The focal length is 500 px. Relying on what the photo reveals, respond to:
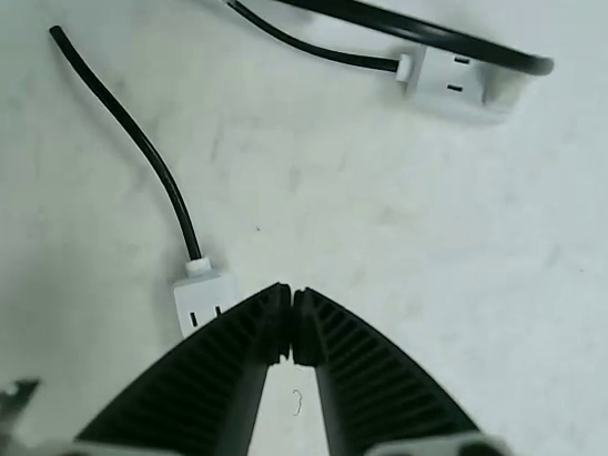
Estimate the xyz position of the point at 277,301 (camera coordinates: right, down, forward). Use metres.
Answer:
(-0.006, 0.018, 0.122)

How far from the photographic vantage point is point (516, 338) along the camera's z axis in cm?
27.2

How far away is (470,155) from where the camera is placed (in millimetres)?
263

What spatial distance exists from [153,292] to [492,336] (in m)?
0.18

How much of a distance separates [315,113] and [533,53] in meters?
0.12

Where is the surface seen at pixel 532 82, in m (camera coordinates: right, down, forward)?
(0.117, -0.074, 0.260)

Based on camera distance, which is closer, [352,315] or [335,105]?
[352,315]

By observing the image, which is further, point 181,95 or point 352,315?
point 181,95

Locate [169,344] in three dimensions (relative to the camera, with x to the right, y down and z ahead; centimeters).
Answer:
(-7.1, 6.1, 26.5)

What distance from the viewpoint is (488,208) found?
266 millimetres

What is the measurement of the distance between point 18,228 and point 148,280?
6.9 cm

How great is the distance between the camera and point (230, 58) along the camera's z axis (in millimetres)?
255

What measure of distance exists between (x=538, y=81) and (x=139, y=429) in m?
0.26

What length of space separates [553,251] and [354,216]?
10.8 cm

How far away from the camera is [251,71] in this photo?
10.10 inches

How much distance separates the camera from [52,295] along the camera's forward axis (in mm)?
259

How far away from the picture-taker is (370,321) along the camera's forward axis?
0.883 feet

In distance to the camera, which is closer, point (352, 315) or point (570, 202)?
point (352, 315)

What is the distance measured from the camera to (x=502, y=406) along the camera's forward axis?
274 mm

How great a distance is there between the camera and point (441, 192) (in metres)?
0.26

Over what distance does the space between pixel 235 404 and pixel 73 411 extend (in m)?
0.21
